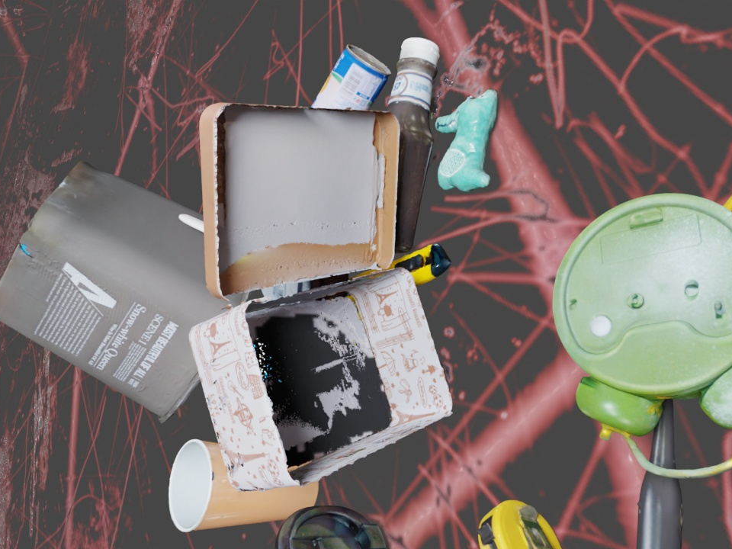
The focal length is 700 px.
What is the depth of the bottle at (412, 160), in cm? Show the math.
Endpoints: (416, 37), (400, 256)
True size ≈ 20.2 cm
Apparent size = sqrt((416 - 400)^2 + (256 - 37)^2) = 220 px
Depth = focal length * true size / apparent size = 700 * 20.2 / 220 = 64.3 cm
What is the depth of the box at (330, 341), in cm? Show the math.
Endpoints: (244, 104), (301, 486)
True size ≈ 29.1 cm
Apparent size = sqrt((301 - 244)^2 + (486 - 104)^2) = 386 px
Depth = focal length * true size / apparent size = 700 * 29.1 / 386 = 52.8 cm
